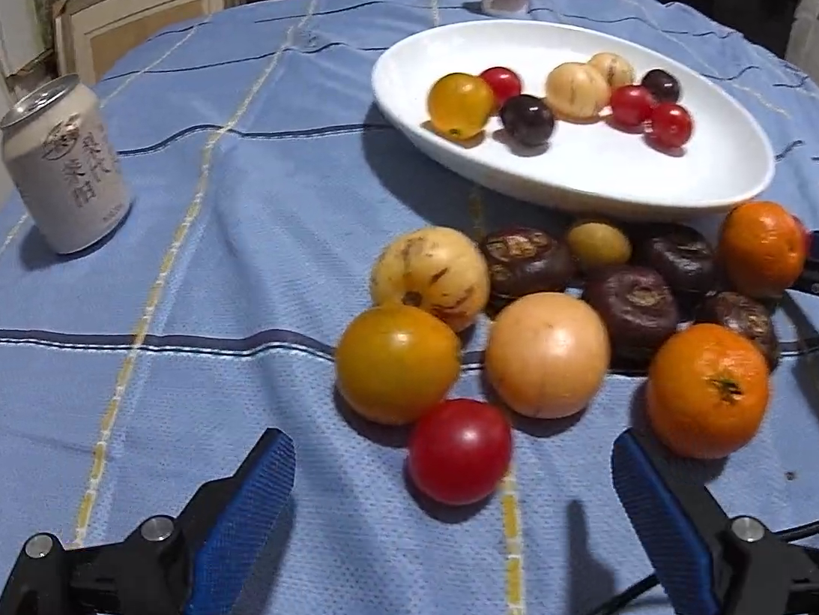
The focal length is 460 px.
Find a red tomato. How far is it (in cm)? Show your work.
Location: (460, 448)
Edge pixels: (460, 399), (460, 505)
Size in the image = 505 - 399 = 106 px
Real size: about 3.1 cm
Depth = focal length * real size / size in the image = 460 * 3.1 / 106 = 13.5 cm
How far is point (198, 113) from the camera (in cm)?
28.6
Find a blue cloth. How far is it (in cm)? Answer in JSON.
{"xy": [106, 380], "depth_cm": 15.3}
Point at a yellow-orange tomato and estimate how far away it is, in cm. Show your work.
Location: (398, 356)
Edge pixels: (360, 415), (428, 314)
Size in the image = sqrt((428 - 360)^2 + (415 - 314)^2) = 122 px
Real size: about 3.7 cm
Depth = focal length * real size / size in the image = 460 * 3.7 / 122 = 14.0 cm
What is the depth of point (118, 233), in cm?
20.9
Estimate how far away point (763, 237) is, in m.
0.169
